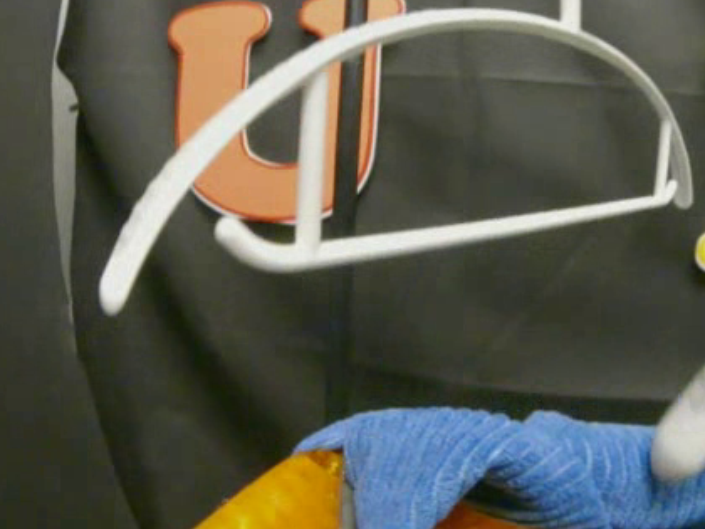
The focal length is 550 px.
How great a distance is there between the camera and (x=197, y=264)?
1.994 ft

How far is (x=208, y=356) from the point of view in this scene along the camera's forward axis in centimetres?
64.4

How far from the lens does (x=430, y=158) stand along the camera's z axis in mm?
491

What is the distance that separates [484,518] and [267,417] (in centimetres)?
58.0

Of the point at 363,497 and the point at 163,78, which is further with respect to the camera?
the point at 163,78

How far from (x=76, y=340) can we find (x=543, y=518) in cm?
72.3

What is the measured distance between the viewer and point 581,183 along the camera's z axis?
0.45 meters

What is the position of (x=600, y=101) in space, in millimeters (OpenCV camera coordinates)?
(222, -160, 422)

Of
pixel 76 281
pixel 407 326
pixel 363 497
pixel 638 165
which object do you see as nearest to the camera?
pixel 363 497

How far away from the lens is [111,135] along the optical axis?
1.947 ft

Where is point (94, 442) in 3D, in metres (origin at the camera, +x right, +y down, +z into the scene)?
(-0.357, 0.293, 0.654)

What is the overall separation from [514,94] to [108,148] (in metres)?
0.48

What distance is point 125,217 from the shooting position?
0.62 m

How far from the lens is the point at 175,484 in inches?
28.04

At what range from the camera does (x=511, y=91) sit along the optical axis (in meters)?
0.45

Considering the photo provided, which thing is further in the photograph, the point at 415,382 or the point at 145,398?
the point at 145,398

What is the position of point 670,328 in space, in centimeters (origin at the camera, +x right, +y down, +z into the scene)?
(29.6, 7.9, 44.0)

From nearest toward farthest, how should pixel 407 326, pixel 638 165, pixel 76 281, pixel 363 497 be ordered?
pixel 363 497, pixel 638 165, pixel 407 326, pixel 76 281

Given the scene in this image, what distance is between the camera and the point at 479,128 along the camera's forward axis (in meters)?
0.47

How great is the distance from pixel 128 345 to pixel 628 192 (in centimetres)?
63.1

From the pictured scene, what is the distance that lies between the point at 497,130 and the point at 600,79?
0.11 meters

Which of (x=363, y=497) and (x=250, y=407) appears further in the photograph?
(x=250, y=407)

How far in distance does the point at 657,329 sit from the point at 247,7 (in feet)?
1.86
